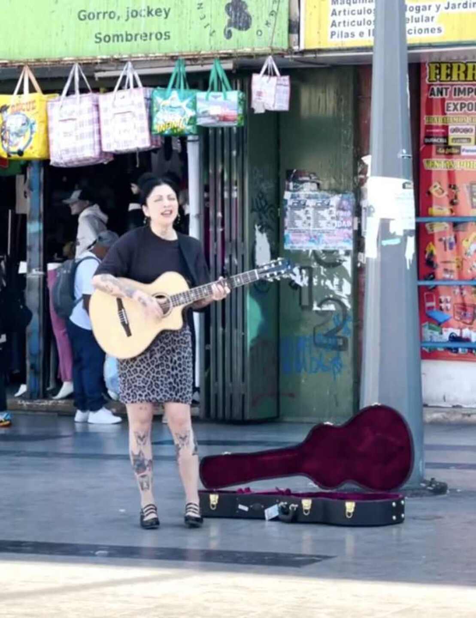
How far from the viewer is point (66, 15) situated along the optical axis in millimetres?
14172

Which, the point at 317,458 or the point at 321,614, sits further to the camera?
the point at 317,458

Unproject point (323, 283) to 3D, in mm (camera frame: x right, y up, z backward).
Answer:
(741, 217, -14344)

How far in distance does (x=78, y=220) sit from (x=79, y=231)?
44cm

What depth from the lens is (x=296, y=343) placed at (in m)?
14.5

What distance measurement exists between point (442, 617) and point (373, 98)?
14.2 ft

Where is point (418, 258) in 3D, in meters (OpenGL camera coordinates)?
(1.57, 0.44, -14.47)

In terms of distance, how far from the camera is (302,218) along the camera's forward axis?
14.4 meters

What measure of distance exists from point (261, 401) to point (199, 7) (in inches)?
134

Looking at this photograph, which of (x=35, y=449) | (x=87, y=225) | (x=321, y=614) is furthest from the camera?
(x=87, y=225)

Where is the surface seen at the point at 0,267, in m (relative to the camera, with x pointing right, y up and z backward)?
(-2.05, 0.36, -14.35)

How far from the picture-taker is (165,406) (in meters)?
8.98

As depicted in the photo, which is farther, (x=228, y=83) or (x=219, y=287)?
(x=228, y=83)

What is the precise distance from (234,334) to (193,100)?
2.11 meters

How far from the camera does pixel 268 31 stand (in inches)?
527

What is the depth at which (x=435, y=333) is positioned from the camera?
14.3 meters

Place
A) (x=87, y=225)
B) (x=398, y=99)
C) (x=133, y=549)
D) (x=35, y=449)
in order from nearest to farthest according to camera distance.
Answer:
(x=133, y=549)
(x=398, y=99)
(x=35, y=449)
(x=87, y=225)

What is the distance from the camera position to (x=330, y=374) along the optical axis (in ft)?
46.9

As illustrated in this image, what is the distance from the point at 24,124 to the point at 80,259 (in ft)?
4.09

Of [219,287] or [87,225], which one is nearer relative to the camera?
[219,287]

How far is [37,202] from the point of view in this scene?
15.4 meters

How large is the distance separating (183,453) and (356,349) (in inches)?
215

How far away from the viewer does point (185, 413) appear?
8.97 metres
